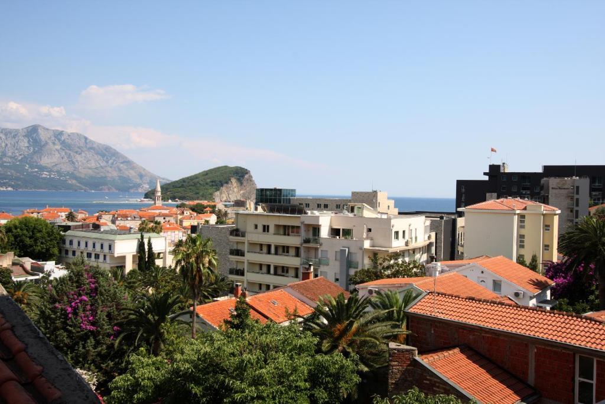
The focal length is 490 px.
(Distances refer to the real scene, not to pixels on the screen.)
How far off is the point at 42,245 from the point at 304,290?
2357 inches

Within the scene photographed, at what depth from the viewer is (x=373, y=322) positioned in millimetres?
18484

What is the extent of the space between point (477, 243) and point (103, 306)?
39.5m

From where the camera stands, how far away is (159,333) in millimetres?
26922

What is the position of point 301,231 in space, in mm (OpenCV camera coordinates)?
(-149, 2980, 49438)

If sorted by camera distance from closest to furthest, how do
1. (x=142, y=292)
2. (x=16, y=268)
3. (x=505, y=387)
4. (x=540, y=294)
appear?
(x=505, y=387), (x=540, y=294), (x=142, y=292), (x=16, y=268)

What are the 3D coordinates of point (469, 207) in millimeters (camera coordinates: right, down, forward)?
(18394, 584, 53812)

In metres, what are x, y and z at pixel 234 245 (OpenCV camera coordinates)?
(-7.69, 4.86, 55.19)

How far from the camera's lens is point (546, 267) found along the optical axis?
152 ft

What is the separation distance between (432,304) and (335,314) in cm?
395

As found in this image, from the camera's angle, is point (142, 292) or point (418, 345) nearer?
point (418, 345)

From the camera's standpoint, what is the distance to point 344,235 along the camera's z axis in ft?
162

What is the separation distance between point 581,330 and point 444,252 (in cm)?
5386

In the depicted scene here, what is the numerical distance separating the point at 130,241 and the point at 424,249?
4202cm

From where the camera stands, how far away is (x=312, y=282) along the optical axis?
1423 inches

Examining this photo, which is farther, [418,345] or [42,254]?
[42,254]

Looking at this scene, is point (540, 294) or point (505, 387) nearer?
point (505, 387)

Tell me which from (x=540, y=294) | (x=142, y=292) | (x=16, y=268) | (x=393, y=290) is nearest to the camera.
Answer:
(x=393, y=290)

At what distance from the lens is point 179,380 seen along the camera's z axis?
13.6m

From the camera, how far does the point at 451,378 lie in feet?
40.9

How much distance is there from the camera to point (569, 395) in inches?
501

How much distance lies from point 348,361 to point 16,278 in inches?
1808

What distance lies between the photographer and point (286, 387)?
12320 millimetres
